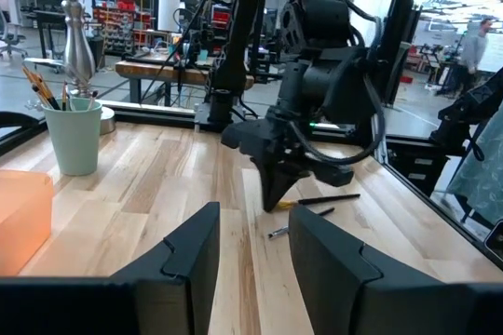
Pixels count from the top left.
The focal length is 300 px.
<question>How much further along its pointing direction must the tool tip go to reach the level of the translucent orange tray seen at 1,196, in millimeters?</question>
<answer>215 millimeters</answer>
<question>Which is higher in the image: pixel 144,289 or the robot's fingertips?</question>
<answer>the robot's fingertips</answer>
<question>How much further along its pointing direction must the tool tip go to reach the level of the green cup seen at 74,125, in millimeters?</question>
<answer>334 millimeters</answer>
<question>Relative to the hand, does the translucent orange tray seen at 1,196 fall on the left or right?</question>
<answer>left</answer>
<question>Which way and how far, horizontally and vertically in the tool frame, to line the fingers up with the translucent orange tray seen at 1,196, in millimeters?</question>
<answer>left: 274 millimeters, down: 89 millimeters</answer>
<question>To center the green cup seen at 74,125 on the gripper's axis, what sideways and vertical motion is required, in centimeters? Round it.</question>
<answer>left: 24 centimeters, down: 3 centimeters</answer>
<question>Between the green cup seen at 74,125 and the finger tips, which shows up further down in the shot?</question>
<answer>the finger tips</answer>
